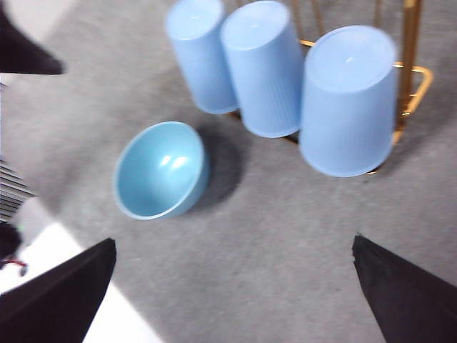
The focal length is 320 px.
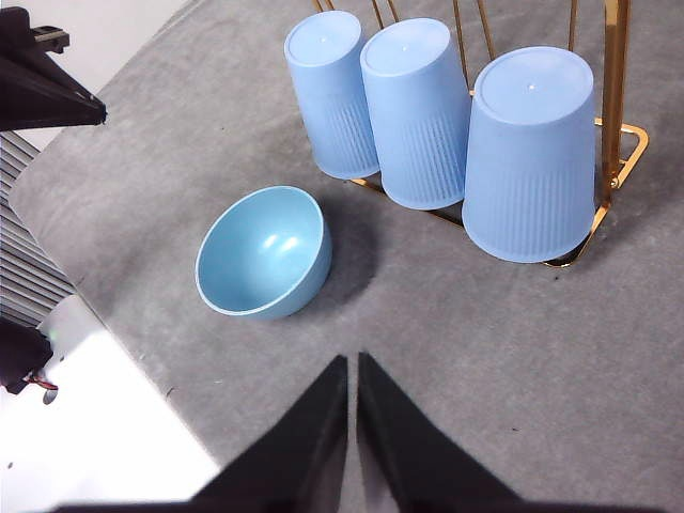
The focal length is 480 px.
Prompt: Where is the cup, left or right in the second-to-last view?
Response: right

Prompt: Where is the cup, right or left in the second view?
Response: right

